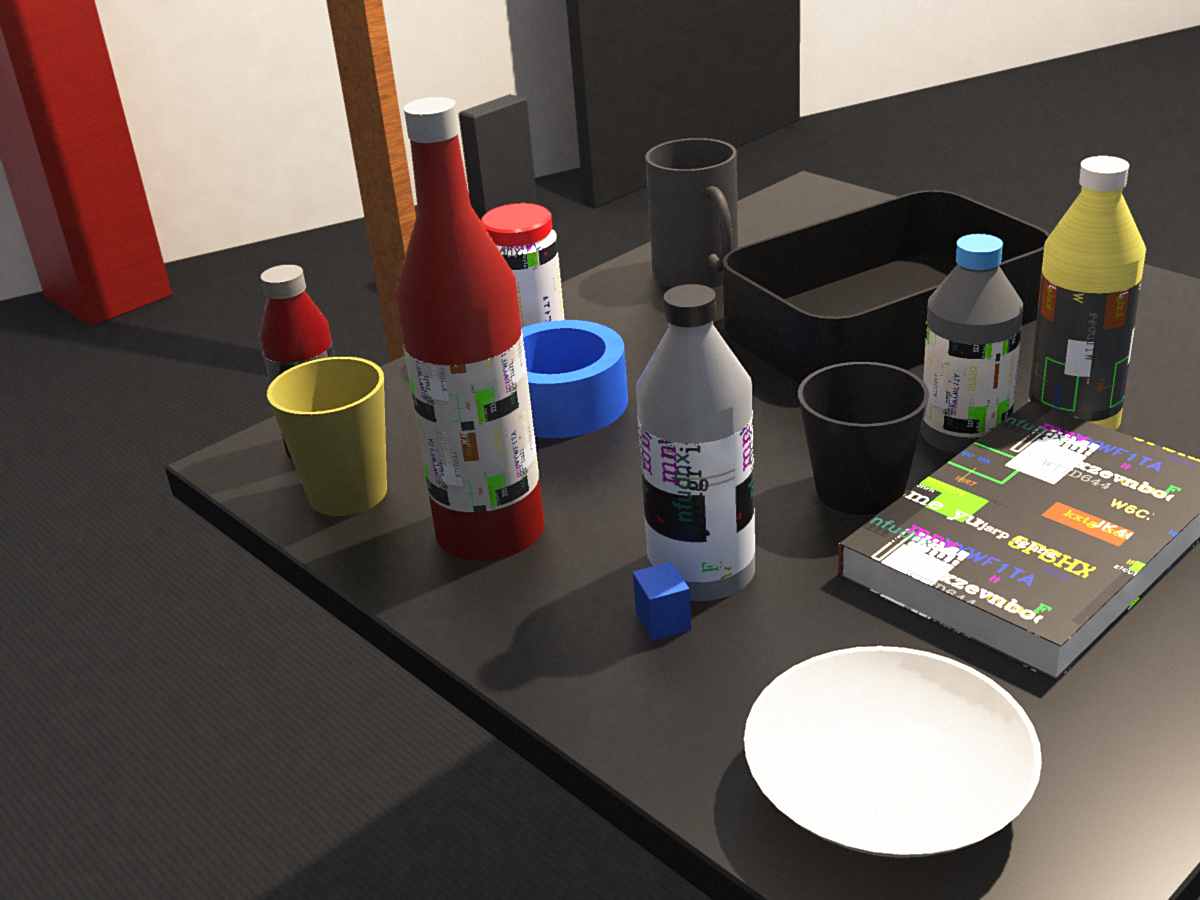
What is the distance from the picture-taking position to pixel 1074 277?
0.940m

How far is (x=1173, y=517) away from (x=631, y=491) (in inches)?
14.12

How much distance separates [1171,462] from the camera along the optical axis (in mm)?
920

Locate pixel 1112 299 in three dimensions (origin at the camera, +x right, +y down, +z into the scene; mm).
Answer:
(349, -103, 942)

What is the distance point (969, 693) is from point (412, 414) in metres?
0.522

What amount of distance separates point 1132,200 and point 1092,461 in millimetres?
2386

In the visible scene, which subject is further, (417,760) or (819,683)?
(417,760)

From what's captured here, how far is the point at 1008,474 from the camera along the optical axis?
3.028ft

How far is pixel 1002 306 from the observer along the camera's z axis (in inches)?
37.06

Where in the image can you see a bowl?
(892, 751)

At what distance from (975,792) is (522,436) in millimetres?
358

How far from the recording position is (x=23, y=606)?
210.5 centimetres

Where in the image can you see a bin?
(863, 279)

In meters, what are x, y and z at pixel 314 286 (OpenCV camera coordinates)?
(-0.624, -0.357, 3.020)

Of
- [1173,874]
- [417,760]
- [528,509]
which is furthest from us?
[417,760]

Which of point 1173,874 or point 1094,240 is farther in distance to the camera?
point 1094,240

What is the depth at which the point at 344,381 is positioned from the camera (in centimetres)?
100.3

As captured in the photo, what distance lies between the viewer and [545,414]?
3.436ft

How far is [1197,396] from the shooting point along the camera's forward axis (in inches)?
40.91
